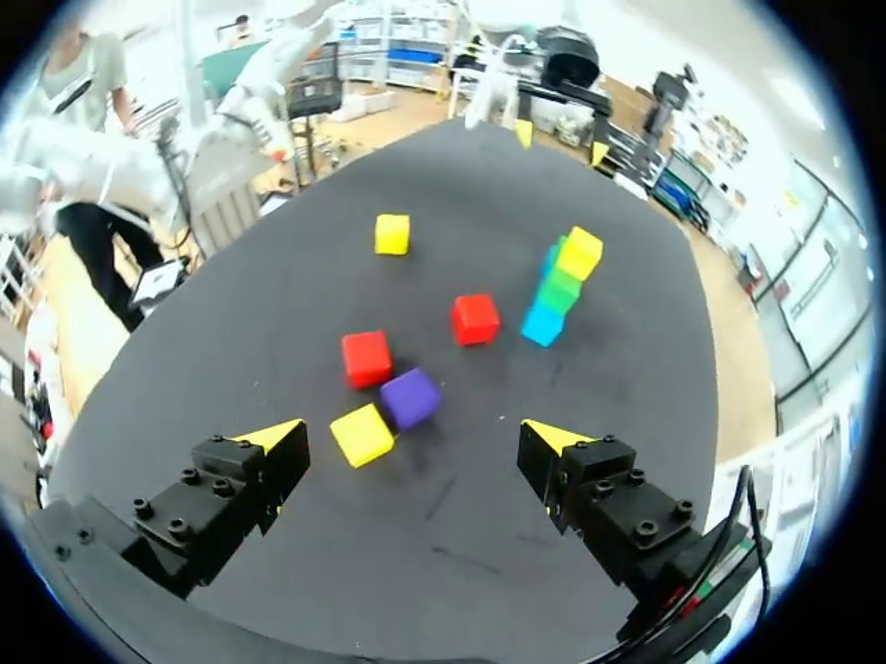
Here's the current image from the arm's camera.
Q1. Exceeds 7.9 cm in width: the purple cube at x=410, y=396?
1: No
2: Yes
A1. 1: No

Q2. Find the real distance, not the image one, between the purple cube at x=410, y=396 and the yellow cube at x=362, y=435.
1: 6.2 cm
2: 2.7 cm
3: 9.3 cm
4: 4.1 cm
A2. 4: 4.1 cm

